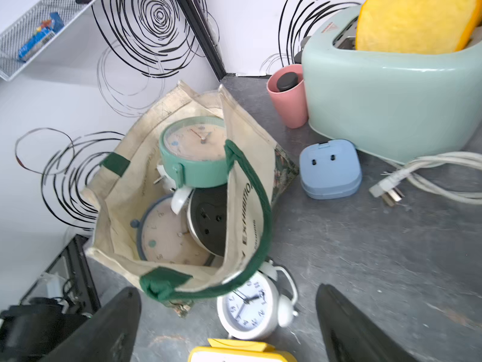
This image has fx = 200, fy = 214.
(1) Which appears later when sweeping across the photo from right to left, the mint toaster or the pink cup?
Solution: the pink cup
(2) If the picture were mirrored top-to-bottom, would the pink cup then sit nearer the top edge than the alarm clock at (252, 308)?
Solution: no
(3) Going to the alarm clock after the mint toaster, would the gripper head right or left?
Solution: left
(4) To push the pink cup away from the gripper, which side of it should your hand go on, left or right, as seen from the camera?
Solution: left
